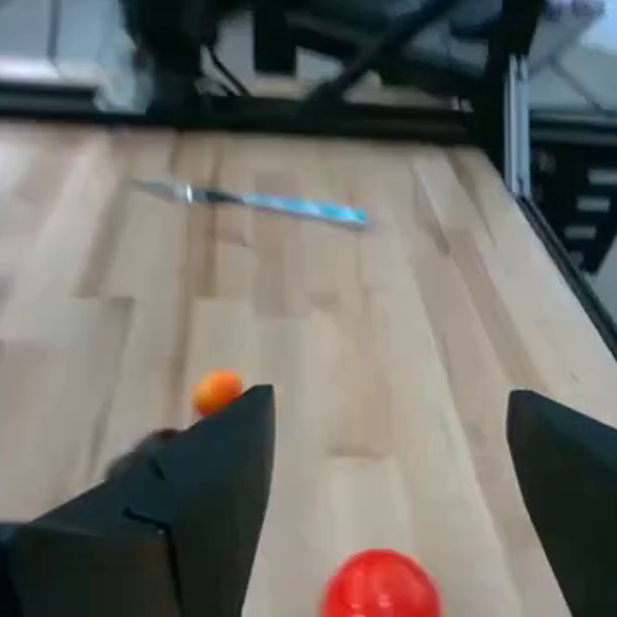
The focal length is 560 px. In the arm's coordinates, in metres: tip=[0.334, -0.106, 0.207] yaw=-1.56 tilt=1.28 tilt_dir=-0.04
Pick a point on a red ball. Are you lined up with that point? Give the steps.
Red ball: at (381, 585)
Going straight down, the gripper lands: below the image
Gap right in the image: about 0.027 m
Gap up in the image: about 0.043 m
Image right, in the arm's axes = (cos(yaw), sin(yaw)) = (cos(-1.56), sin(-1.56)) = (0.011, -1.000)
Image up, in the arm's axes = (-sin(yaw), cos(yaw)) = (1.000, 0.011)
Move = gap right * image right + gap up * image up = 0.027 * (0.011, -1.000) + 0.043 * (1.000, 0.011) = (0.043, -0.027) m
New position = tip + move = (0.334, -0.106) + (0.043, -0.027) = (0.377, -0.133) m
Distance to move = sqrt(0.043^2 + (-0.027)^2) = 0.051 m
Lined up (within 0.02 m)? 0.051 >= 0.02, so no
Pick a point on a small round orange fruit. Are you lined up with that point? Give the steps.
Small round orange fruit: at (213, 384)
Going straight down, the gripper lands: below the image
Gap right in the image: about -0.064 m
Gap up in the image: about 0.159 m
Image right, in the arm's axes = (cos(yaw), sin(yaw)) = (cos(-1.56), sin(-1.56)) = (0.011, -1.000)
Image up, in the arm's axes = (-sin(yaw), cos(yaw)) = (1.000, 0.011)
Move = gap right * image right + gap up * image up = -0.064 * (0.011, -1.000) + 0.159 * (1.000, 0.011) = (0.158, 0.066) m
New position = tip + move = (0.334, -0.106) + (0.158, 0.066) = (0.492, -0.040) m
Distance to move = sqrt(0.158^2 + 0.066^2) = 0.171 m
Lined up (within 0.02 m)? 0.171 >= 0.02, so no
